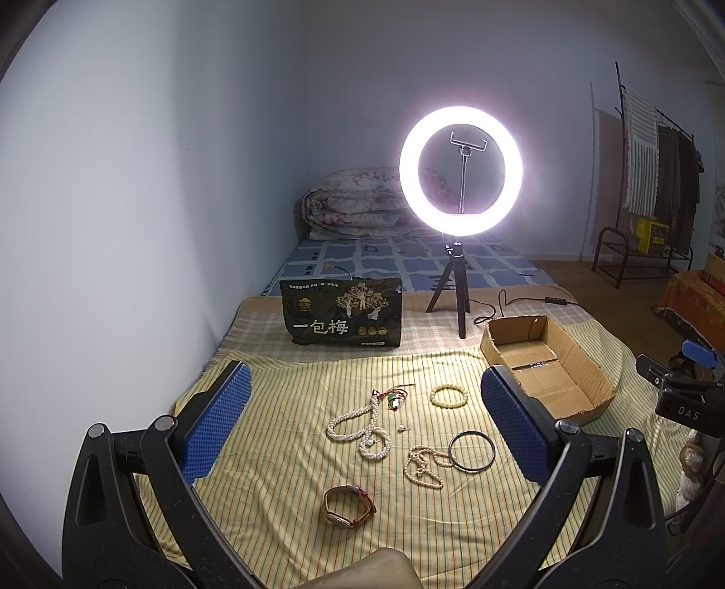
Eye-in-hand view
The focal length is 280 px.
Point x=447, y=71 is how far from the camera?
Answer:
1.336 meters
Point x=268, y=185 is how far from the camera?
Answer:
0.912 meters
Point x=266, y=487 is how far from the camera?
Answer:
0.282 meters
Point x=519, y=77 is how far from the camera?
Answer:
1.306 meters
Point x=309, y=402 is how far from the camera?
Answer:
0.429 meters
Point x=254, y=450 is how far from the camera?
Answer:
0.336 meters
